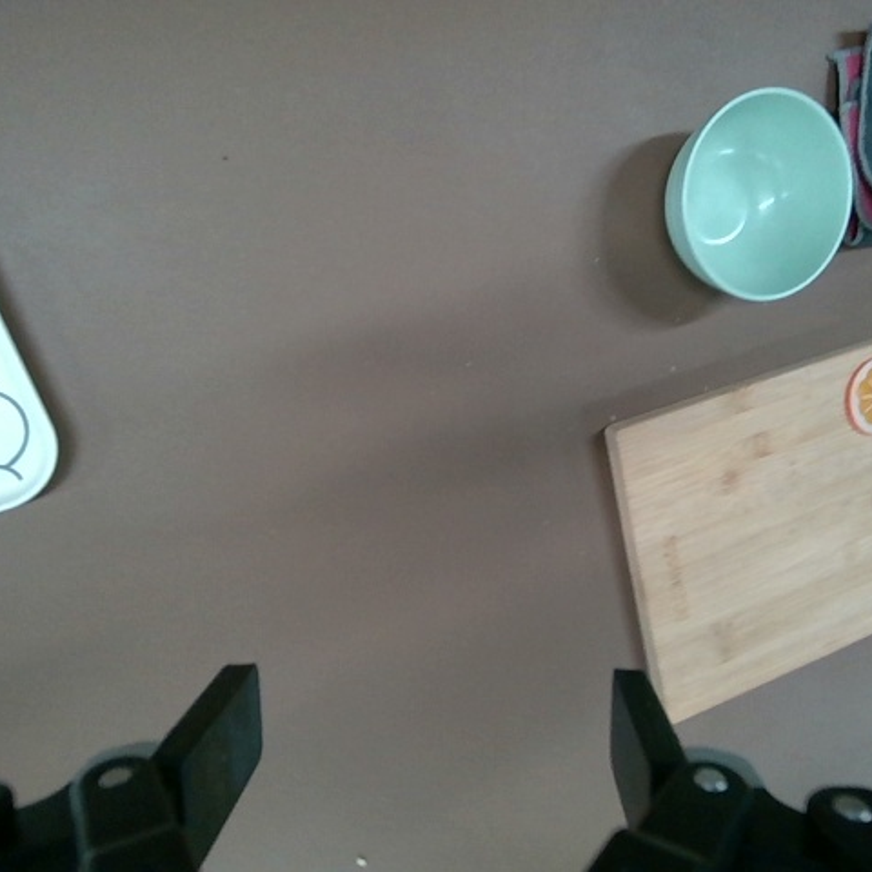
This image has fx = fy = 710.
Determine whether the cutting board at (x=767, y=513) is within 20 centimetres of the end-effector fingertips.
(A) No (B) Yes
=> (A) No
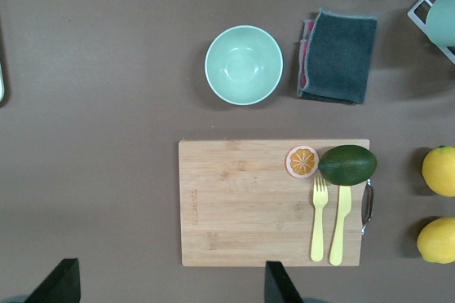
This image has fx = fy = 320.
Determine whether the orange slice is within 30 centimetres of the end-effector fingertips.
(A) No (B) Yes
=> (A) No
